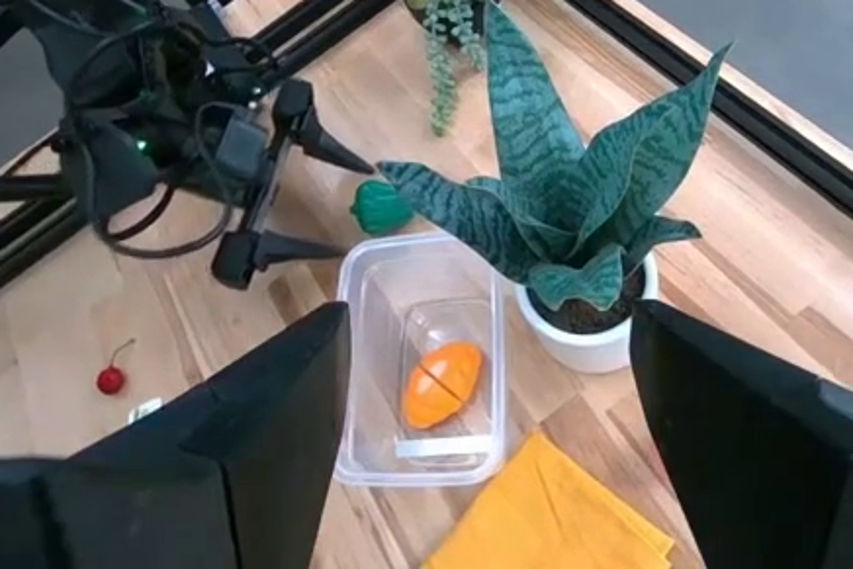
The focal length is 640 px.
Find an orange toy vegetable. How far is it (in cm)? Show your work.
Location: (447, 372)
Edge pixels: (406, 417), (476, 348)
Size in the image = √((476 - 406)² + (417 - 348)²) = 98 px
Actual size ≈ 7.3 cm
Distance = focal length × actual size / size in the image = 640 × 7.3 / 98 = 47.7 cm
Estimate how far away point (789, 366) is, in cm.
7.8
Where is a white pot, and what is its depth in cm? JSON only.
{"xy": [589, 352], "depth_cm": 42.6}
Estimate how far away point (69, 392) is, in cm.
60.4
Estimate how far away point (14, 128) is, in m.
2.368
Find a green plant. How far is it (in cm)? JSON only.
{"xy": [603, 186], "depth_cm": 33.3}
